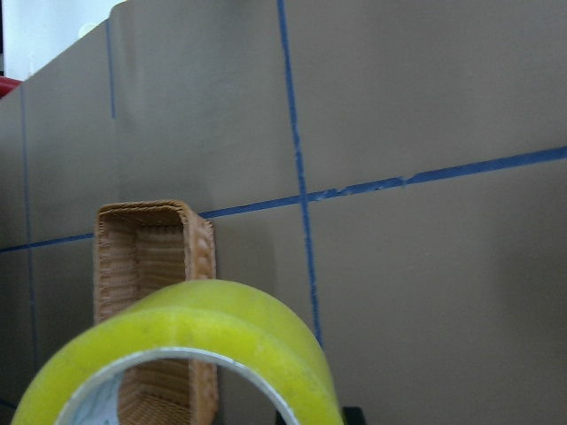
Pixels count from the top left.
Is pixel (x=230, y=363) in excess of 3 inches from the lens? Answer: Yep.
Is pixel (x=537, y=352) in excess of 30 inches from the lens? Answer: Nope.
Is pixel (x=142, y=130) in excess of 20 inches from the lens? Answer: Yep.
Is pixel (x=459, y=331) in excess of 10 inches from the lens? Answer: Yep.
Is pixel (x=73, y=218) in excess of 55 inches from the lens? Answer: Nope.
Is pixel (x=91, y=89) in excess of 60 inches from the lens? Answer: Nope.
